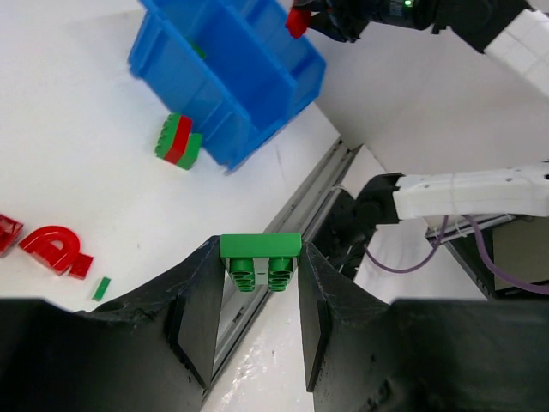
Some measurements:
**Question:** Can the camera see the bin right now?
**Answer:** Yes.

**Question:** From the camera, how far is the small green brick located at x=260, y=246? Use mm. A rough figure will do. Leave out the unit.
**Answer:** 132

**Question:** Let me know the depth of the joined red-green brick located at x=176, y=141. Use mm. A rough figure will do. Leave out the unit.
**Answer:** 455

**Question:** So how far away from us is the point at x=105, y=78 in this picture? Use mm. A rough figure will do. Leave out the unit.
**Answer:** 460

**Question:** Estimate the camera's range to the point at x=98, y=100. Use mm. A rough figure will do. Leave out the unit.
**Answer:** 440

